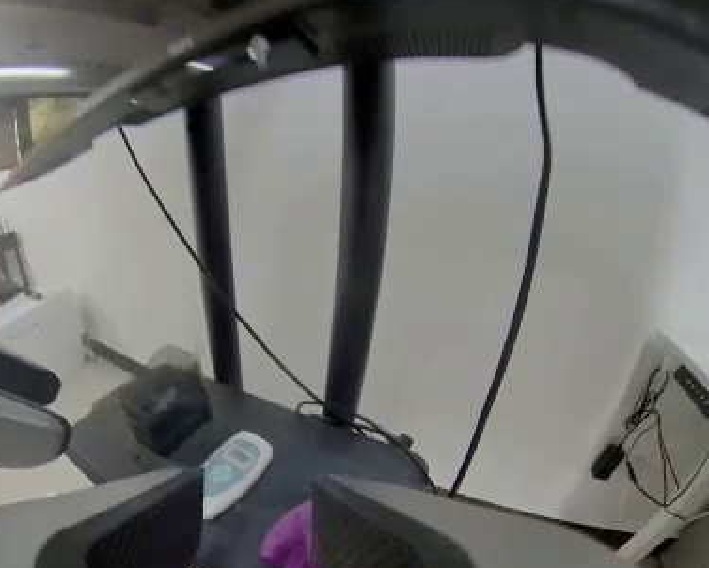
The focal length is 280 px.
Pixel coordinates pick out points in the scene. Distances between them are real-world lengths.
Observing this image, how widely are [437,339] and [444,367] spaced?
7.6 centimetres

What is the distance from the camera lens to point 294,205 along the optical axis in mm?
706

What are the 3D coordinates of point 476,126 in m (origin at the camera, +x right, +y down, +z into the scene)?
(0.251, -0.306, 0.550)

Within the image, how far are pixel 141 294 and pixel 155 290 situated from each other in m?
0.10

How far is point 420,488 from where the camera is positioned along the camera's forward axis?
0.28 meters

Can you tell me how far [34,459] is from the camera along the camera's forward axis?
56 mm

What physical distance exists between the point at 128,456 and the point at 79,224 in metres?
1.33

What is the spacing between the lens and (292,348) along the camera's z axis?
81.8 cm

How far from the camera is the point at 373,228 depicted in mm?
290

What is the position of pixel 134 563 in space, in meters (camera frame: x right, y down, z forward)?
(-0.054, 0.077, 0.039)

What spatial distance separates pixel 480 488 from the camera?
0.74 m

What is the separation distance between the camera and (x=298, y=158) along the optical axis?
67.3 cm

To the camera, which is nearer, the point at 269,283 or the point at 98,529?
the point at 98,529

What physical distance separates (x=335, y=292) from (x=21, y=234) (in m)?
2.48

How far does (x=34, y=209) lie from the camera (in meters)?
1.03

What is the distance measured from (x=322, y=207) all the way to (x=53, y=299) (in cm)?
139.7

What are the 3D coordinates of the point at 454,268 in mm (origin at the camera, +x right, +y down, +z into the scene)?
(212, -36, 628)

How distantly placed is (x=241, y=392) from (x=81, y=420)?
10.39 inches

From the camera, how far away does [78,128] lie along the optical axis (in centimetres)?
18.3

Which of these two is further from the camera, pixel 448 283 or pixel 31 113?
pixel 448 283

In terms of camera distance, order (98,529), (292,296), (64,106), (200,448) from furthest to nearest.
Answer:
(292,296), (200,448), (64,106), (98,529)

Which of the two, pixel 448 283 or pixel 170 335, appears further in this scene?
pixel 170 335

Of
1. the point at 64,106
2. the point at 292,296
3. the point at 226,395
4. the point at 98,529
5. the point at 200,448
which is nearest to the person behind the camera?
the point at 98,529
